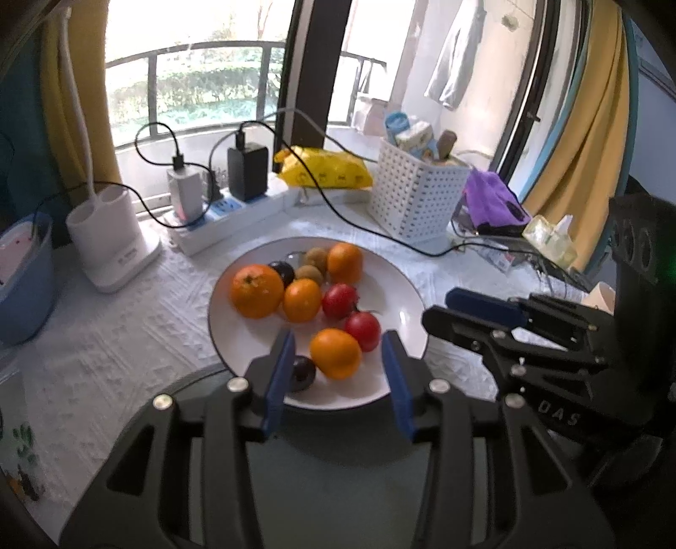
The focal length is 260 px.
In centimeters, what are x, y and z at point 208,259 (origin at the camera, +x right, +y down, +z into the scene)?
(-13.9, -1.5, 25.9)

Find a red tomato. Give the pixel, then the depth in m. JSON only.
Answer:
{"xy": [363, 332], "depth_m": 0.187}

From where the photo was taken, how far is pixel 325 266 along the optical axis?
24.5cm

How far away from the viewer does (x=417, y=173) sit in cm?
26.6

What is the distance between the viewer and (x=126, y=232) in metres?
0.225

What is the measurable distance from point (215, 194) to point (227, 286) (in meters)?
0.153

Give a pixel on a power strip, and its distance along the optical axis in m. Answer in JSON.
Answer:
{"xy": [228, 219], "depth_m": 0.280}

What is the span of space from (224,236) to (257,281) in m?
0.130

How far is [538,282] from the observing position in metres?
0.321

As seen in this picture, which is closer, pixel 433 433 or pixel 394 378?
pixel 433 433

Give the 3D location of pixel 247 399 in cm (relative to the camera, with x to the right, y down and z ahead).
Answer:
(-2.8, 4.1, 7.3)

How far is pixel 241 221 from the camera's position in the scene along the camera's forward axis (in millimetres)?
296

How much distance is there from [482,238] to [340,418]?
33.7cm

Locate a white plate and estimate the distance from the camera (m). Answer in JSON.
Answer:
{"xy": [404, 291], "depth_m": 0.235}

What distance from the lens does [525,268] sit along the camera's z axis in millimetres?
340

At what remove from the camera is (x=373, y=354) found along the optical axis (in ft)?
0.654

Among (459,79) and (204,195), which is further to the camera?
(459,79)

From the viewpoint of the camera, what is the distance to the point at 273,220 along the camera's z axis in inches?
12.93

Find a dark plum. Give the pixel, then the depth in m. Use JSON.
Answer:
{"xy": [301, 374], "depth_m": 0.154}

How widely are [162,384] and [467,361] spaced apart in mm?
265

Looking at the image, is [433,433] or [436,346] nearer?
[433,433]
